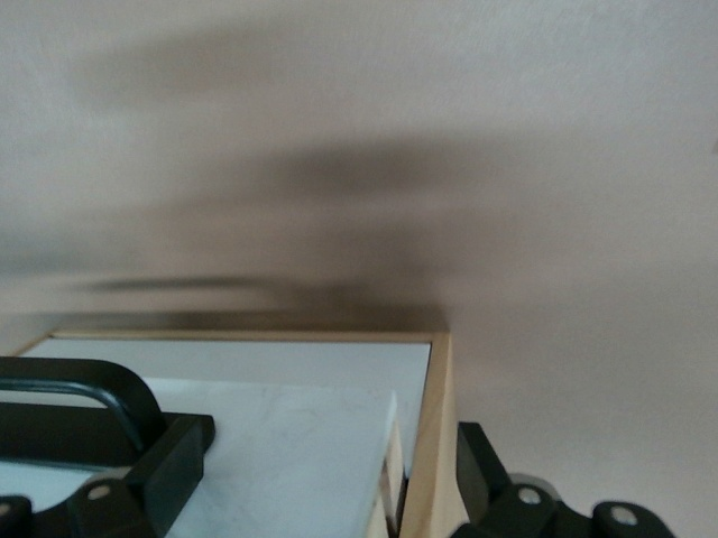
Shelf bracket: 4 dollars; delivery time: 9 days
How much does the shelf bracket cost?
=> The shelf bracket costs 4 dollars.
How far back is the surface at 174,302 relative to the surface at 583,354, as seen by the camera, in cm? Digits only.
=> 5.9
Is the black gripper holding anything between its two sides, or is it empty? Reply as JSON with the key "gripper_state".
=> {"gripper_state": "unsure"}
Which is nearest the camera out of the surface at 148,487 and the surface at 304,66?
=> surface at 148,487
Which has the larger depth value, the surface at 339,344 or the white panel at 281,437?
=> surface at 339,344
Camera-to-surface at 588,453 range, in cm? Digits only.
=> 29.9
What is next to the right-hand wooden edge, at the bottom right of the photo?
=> A black part with round screws
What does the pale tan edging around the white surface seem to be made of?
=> It seems to be made of light-coloured wood.
